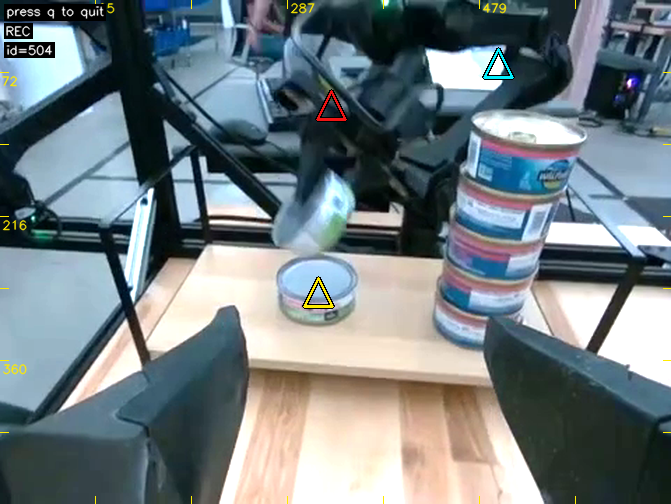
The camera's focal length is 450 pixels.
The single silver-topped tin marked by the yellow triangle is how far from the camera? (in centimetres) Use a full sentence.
The depth of the single silver-topped tin marked by the yellow triangle is 44.5 cm.
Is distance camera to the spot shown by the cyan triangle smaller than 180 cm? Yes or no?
yes
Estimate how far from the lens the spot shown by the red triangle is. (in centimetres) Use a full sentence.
From where the picture was taken, the spot shown by the red triangle is about 41.7 cm away.
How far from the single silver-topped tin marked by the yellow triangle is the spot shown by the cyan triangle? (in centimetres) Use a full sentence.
The single silver-topped tin marked by the yellow triangle lies at a distance from the spot shown by the cyan triangle of about 93.4 cm.
